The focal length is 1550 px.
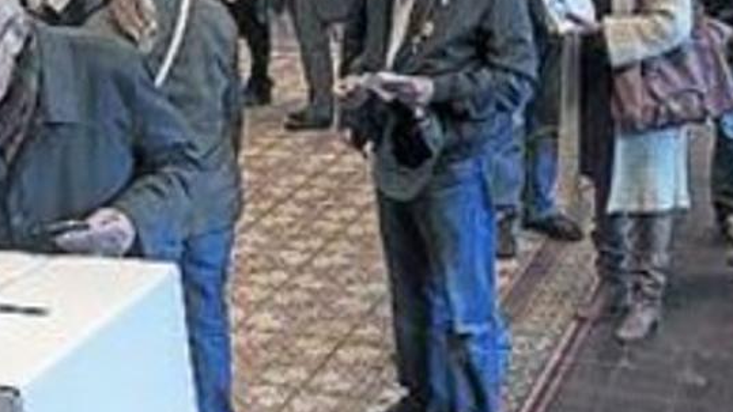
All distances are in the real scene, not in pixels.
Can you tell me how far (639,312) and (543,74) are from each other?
3.25ft

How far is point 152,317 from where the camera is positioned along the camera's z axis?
5.93 ft

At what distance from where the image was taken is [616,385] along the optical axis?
4.15 m

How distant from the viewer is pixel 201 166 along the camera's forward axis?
3158mm

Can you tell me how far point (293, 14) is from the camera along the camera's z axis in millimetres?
6688

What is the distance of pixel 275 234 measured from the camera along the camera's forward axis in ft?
17.8

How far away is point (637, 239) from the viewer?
4.45 m

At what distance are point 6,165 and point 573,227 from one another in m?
3.21

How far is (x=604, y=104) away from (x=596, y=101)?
39mm

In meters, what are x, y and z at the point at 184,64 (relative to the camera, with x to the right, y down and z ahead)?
(-0.40, -0.31, 3.37)

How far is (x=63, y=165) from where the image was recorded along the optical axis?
90.5 inches

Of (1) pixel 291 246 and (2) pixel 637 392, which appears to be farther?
(1) pixel 291 246

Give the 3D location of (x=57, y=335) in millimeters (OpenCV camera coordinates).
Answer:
(-337, 142, 1676)

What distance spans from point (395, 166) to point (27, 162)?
133 centimetres

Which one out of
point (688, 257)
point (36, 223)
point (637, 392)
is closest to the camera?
point (36, 223)

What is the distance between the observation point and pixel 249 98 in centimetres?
729

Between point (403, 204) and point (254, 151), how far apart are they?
2995 mm

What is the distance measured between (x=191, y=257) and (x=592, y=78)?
1.40 meters

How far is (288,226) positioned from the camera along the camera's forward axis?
5499 millimetres

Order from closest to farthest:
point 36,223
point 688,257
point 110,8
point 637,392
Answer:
1. point 36,223
2. point 110,8
3. point 637,392
4. point 688,257

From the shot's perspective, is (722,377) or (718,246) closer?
(722,377)

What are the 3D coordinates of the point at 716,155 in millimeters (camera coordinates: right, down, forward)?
(1132, -167, 5165)
